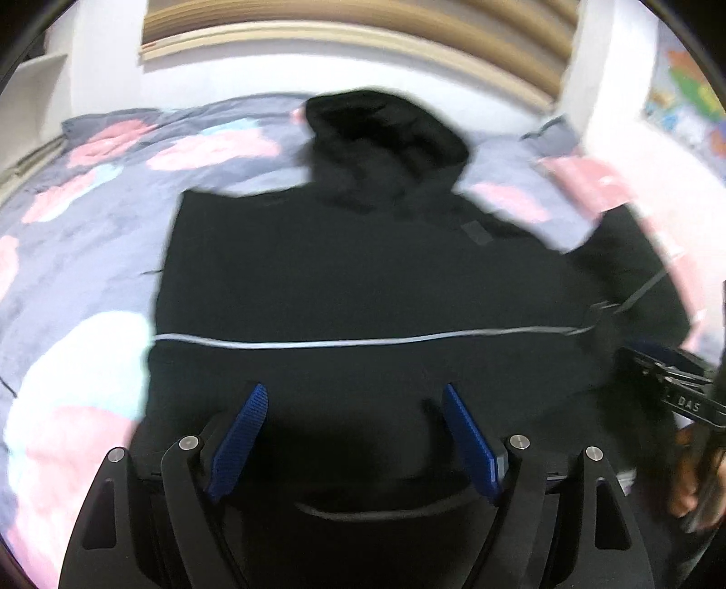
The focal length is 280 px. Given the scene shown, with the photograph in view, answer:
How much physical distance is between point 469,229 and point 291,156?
0.991 feet

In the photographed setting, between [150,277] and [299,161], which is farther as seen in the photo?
[299,161]

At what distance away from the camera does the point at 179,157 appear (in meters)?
0.34

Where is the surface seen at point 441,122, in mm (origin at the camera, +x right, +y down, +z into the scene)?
(136, -301, 366)

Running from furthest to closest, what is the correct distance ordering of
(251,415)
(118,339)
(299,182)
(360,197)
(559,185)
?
1. (559,185)
2. (299,182)
3. (360,197)
4. (118,339)
5. (251,415)

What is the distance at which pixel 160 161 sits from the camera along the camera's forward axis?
13.10 inches

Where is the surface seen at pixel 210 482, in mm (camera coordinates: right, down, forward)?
(-40, 47, 57)

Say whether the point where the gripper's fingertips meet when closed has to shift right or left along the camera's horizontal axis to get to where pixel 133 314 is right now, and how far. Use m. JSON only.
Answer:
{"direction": "left", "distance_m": 0.171}

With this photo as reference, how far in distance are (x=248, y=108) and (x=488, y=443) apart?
2.584 feet

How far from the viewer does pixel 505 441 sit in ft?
0.23

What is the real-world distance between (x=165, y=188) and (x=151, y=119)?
1.724 ft

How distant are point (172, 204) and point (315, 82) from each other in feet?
2.02

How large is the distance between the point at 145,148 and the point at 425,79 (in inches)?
30.69

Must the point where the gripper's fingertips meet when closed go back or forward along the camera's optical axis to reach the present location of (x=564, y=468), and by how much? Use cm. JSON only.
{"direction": "back", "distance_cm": 7.2}

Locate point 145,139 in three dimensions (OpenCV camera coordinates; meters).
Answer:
(-0.506, -0.403, 0.432)

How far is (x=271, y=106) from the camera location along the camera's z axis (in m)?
0.55

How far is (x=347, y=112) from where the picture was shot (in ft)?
1.13

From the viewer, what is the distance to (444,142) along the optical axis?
376mm

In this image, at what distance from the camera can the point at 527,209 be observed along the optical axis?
0.45 meters

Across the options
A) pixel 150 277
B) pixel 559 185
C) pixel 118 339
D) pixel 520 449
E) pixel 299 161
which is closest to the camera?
pixel 520 449

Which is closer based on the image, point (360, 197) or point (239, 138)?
point (360, 197)

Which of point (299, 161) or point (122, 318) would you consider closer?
point (122, 318)

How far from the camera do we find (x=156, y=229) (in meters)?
0.24

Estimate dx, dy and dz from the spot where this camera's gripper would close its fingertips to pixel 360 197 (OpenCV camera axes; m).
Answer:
(0.004, -0.152, 0.152)

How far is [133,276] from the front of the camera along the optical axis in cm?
18.9

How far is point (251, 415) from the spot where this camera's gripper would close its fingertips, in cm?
5.4

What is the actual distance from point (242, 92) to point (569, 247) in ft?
2.90
